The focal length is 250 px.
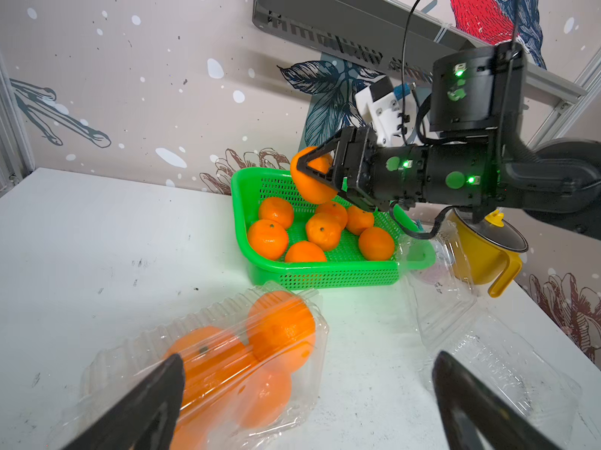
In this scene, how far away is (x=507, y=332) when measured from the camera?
510 mm

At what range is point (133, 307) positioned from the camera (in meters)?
0.351

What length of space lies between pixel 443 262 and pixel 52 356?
630 mm

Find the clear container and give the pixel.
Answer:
(115,363)

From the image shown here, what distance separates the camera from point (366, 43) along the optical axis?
36.2 cm

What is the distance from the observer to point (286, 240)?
0.461 m

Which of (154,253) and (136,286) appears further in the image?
(154,253)

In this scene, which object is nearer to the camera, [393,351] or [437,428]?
[437,428]

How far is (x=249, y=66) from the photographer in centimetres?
49.9

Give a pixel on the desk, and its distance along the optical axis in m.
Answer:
(83, 242), 0.405 m

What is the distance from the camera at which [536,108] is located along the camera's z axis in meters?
0.640

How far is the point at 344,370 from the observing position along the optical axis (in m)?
0.365

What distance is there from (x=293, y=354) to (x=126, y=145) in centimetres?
54.4

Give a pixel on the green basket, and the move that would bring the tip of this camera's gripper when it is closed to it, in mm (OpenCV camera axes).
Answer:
(321, 272), offset (31, 22, 309)

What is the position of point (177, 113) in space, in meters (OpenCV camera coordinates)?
(-0.251, -0.216, 0.522)

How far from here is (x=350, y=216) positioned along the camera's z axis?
595mm

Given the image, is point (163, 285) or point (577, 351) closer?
point (163, 285)

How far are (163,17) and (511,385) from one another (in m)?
0.832

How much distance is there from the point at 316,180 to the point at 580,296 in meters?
0.721

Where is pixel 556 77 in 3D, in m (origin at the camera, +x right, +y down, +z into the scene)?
(0.589, -0.316, 0.559)
